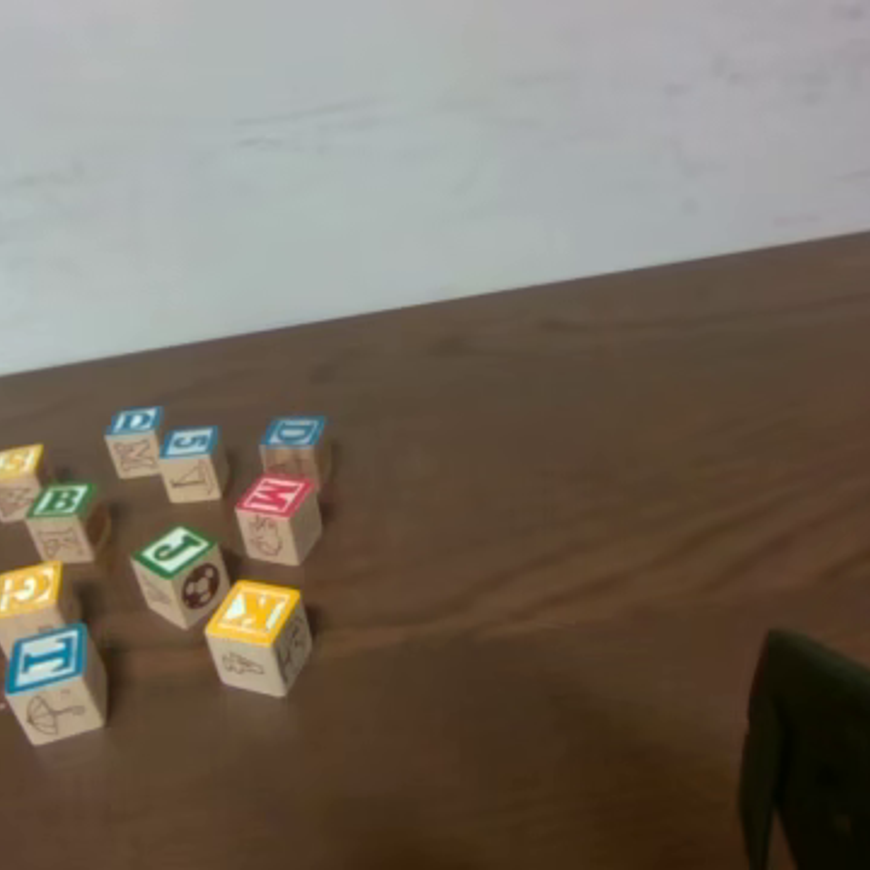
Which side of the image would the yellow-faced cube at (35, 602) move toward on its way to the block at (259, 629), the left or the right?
right

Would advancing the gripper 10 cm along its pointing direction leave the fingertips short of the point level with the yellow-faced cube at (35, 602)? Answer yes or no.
yes

